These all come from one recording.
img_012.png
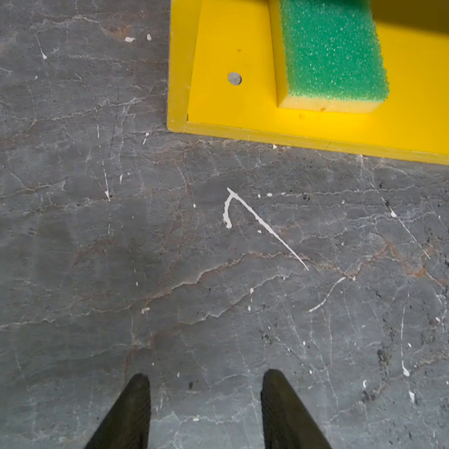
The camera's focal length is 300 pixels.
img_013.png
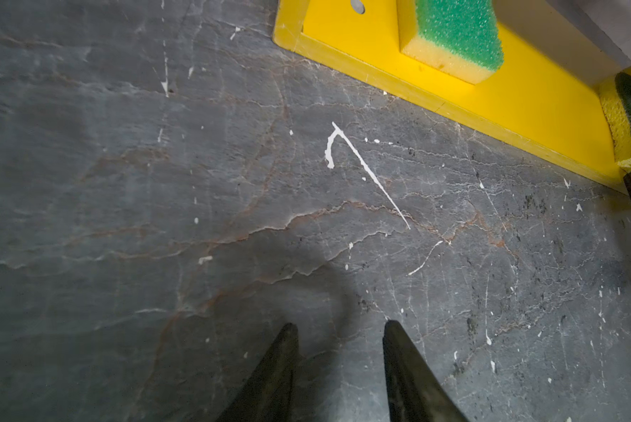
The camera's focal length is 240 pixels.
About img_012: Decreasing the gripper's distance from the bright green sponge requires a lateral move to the right.
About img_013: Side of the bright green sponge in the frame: right.
